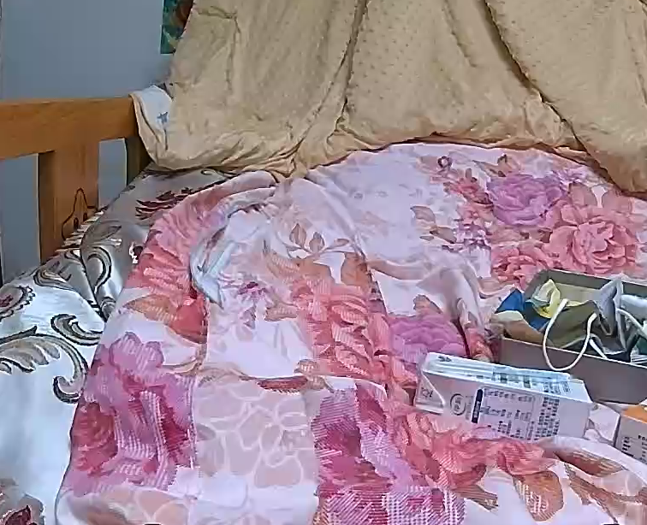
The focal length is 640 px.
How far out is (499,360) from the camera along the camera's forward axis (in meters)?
0.504

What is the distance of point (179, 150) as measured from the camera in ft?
2.780

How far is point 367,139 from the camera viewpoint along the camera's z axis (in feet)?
3.257

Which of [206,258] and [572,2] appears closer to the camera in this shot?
[206,258]

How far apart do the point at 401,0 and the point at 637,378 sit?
87.5cm

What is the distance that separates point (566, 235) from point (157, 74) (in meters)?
1.029

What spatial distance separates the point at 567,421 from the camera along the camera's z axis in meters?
0.375

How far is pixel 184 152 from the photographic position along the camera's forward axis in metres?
0.856

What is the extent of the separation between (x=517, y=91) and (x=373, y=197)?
368 mm

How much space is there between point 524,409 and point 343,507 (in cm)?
17.2

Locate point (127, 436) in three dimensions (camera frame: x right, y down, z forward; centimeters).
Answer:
(-9.1, 7.7, 27.9)

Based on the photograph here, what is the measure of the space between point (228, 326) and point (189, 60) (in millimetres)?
970

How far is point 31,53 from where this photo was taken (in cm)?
147.2

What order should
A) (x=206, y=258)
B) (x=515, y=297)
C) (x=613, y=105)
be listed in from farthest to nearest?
(x=613, y=105), (x=515, y=297), (x=206, y=258)

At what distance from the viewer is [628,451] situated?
36.1 cm

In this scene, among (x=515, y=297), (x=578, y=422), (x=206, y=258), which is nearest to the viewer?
(x=578, y=422)

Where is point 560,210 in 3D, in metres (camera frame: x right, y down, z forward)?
(0.336, -0.082, 0.880)

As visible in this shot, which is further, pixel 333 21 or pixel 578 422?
pixel 333 21

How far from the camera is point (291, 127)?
1.017m

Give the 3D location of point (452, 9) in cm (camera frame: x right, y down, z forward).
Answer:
(22.8, -48.3, 112.5)

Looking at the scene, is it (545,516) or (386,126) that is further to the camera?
(386,126)

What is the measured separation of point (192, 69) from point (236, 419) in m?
1.046

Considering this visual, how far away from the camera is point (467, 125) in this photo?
97.7cm
